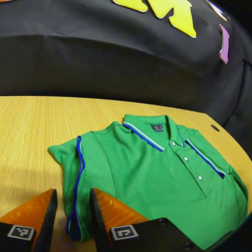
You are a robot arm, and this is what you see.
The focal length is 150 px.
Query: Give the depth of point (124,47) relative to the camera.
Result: 12.3 in.
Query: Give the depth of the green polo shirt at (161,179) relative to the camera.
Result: 7.3 in.
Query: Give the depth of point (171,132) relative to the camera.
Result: 12.3 in.
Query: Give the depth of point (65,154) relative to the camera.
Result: 6.4 in.
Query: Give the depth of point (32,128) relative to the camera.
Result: 7.3 in.
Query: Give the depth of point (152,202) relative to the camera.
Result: 5.7 in.
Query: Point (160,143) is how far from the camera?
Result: 10.2 in.
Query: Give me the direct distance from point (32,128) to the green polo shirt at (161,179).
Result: 8.4 in.
